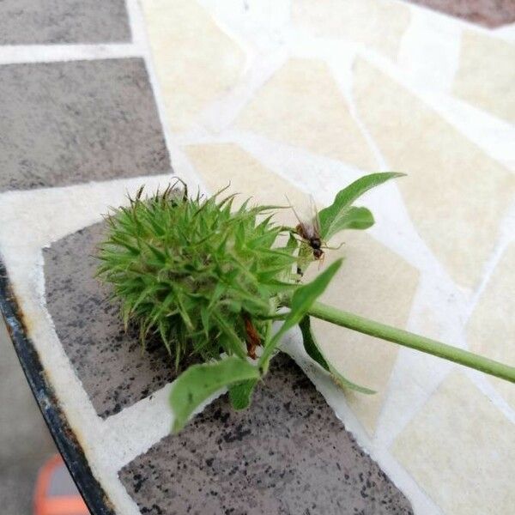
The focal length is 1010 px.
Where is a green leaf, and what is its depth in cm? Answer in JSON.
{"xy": [299, 308], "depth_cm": 14.3}
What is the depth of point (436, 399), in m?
0.181
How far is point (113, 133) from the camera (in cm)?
19.9
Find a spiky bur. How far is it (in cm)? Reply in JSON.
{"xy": [196, 271], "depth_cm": 15.1}
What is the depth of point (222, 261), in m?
0.152
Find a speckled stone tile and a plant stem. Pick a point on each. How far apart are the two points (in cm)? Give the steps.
Speckled stone tile: pixel (99, 328), depth ~ 17.5 cm
Plant stem: pixel (410, 340), depth ~ 16.3 cm
Gap across the image ~ 5.2 cm
Depth gap = 17.5 - 16.3 = 1.2 cm
Total distance = sqrt(gap across the image**2 + depth gap**2) = sqrt(5.2**2 + 1.2**2) = 5.3 cm
